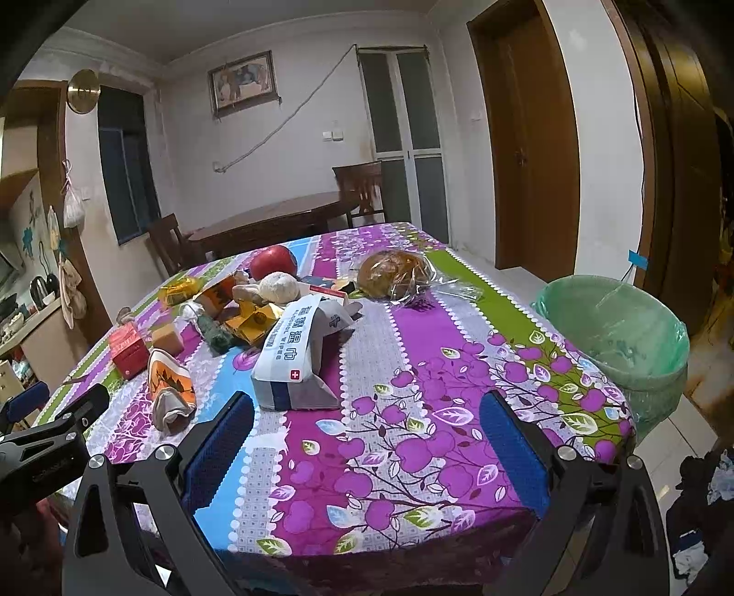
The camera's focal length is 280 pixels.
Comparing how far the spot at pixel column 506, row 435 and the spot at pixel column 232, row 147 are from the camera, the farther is the spot at pixel column 232, row 147.
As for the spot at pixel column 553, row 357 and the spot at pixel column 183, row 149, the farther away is the spot at pixel column 183, row 149.
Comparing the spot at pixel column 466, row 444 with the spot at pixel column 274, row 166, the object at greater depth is the spot at pixel column 274, row 166.
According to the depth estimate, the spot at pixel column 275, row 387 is 0.204 m from the camera.
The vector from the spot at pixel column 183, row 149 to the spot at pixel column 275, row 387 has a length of 2.762 m.
